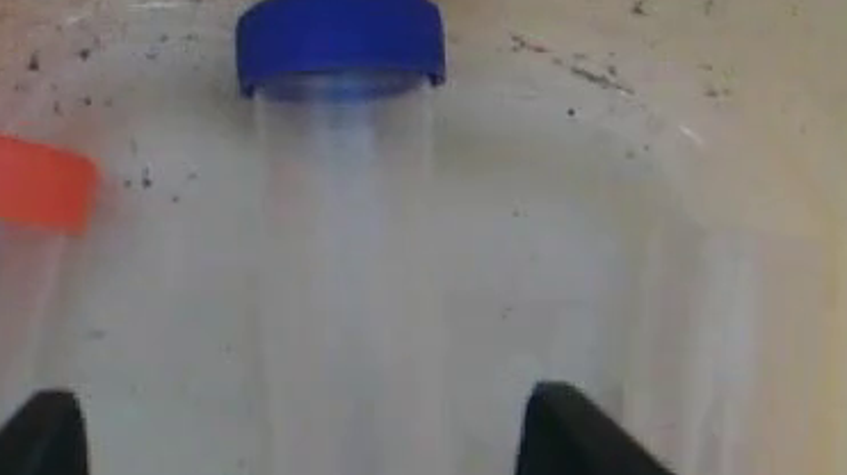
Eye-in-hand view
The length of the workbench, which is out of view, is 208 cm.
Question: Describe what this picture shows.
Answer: A clear tube with a blue cap lies between two dark gripper tips on a pale, speckled surface, with part of a red-capped item at the left and another clear object at the right.

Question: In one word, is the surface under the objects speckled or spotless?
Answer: Speckled

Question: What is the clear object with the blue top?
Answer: A capped plastic tube

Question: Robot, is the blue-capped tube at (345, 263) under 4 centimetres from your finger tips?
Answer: No.

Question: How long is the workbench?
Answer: The workbench is 208 cm long.

